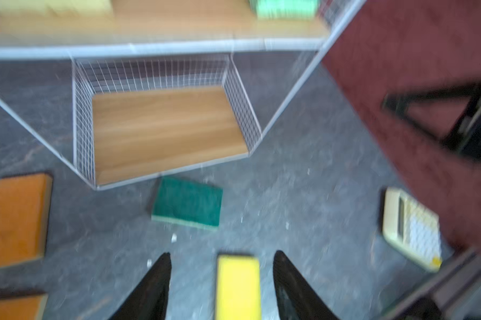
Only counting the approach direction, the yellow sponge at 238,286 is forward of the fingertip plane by 107mm.
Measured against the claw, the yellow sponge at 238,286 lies right.
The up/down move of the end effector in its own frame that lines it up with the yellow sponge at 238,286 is 203mm down.
